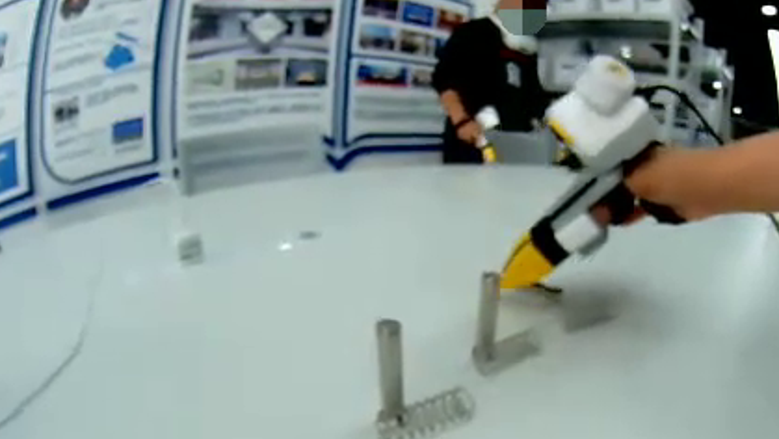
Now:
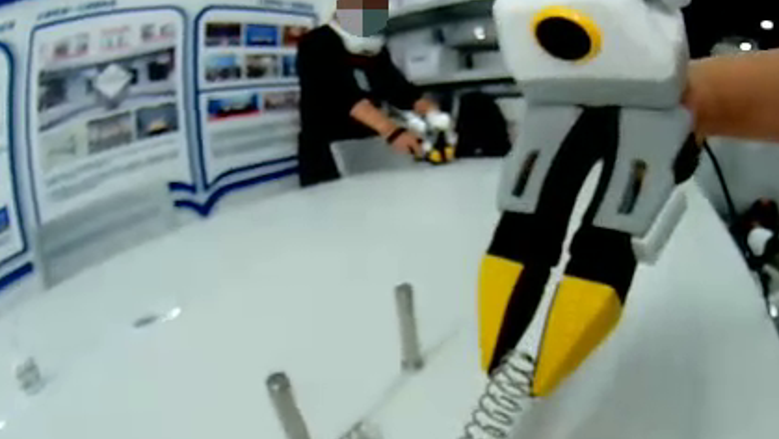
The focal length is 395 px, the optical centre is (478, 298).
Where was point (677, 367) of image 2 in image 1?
[755, 361]
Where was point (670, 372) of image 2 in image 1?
[749, 363]
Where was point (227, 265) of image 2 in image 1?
[385, 210]
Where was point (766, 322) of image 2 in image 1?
out of view
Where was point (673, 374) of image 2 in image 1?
[751, 365]
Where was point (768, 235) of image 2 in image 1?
out of view
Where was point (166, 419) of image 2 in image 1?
[343, 305]
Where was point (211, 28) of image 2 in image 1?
out of view
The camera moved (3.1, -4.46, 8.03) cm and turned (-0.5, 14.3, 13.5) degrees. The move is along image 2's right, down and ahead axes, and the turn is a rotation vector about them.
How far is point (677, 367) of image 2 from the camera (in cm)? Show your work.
Match in image 1: (755, 361)
Lens distortion: too large to triangulate
Depth ≈ 24.8 cm
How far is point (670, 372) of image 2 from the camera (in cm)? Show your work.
Match in image 1: (749, 363)
Lens distortion: too large to triangulate
Depth ≈ 24.2 cm
